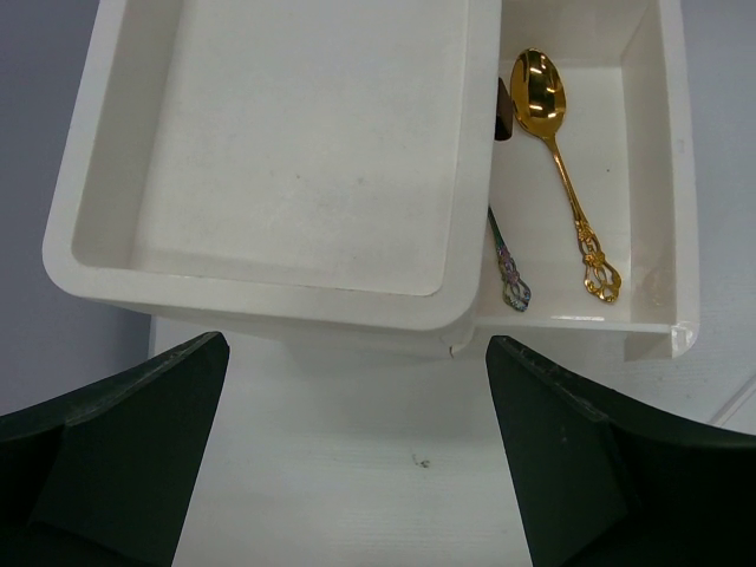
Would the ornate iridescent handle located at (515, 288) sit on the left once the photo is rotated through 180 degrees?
Yes
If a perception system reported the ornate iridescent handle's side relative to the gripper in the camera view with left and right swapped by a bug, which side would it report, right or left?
Left
